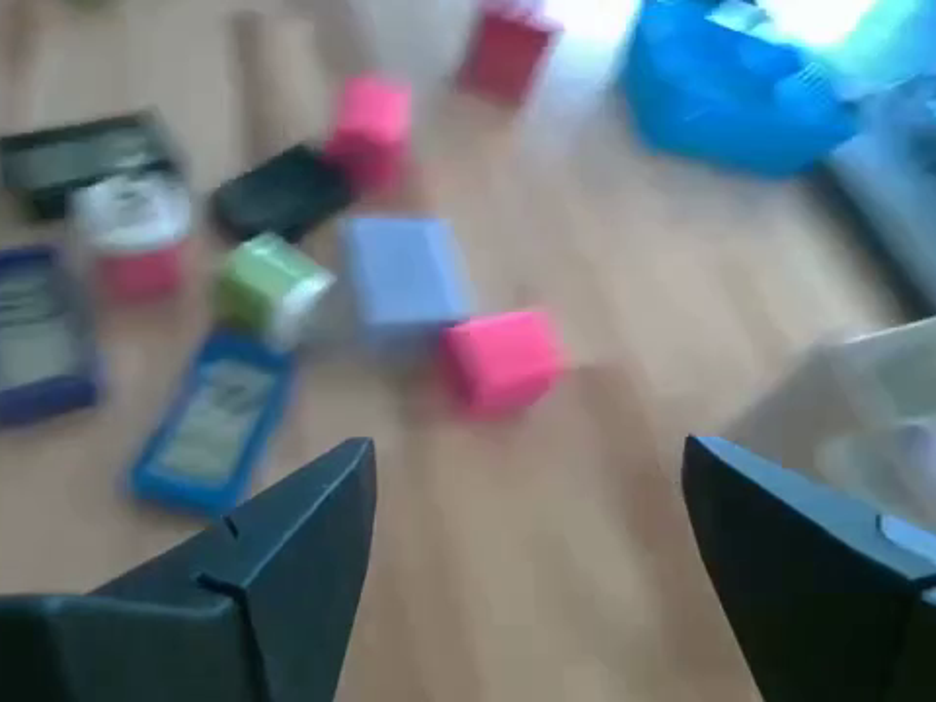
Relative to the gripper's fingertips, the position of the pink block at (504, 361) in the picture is higher.
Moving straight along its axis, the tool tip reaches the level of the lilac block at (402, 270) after 164 mm.
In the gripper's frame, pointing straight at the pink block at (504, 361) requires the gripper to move down.
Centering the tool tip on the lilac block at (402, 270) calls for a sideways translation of 44 mm left.
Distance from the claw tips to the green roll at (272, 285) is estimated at 160 mm.
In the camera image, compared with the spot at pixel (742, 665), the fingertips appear higher.
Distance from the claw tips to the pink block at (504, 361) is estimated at 144 mm.
